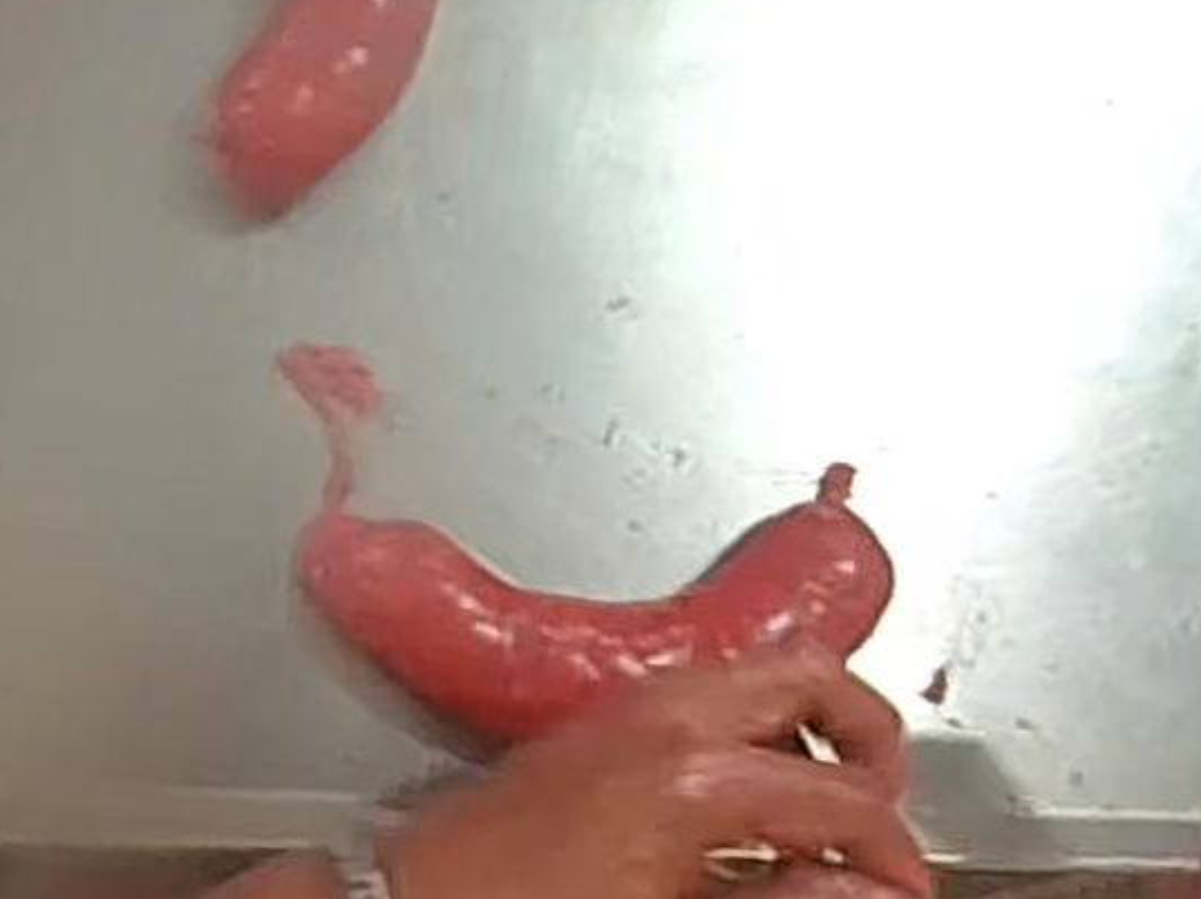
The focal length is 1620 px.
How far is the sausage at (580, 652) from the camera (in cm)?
44.8
